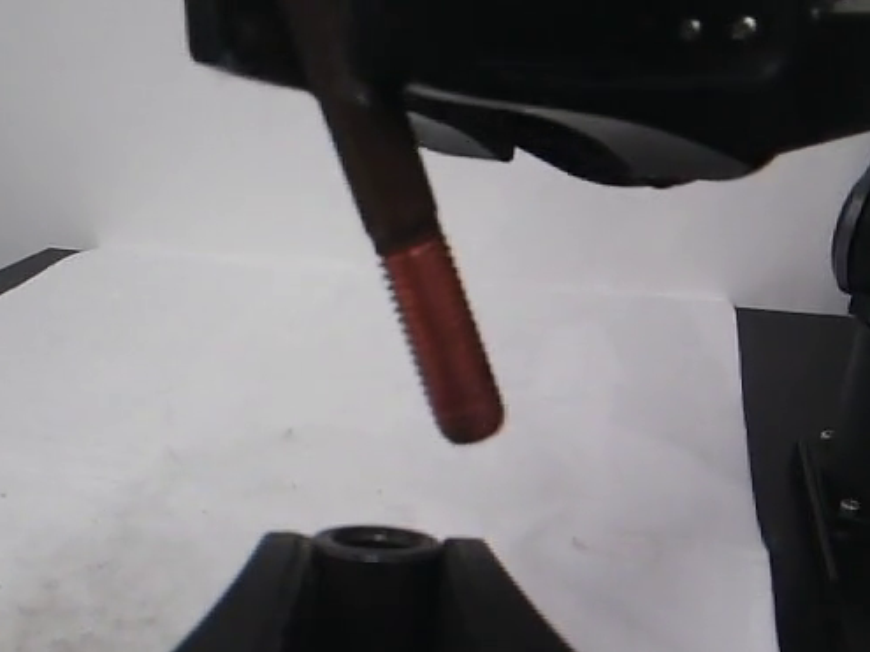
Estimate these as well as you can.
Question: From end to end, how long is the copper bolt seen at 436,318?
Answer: 3 cm or so.

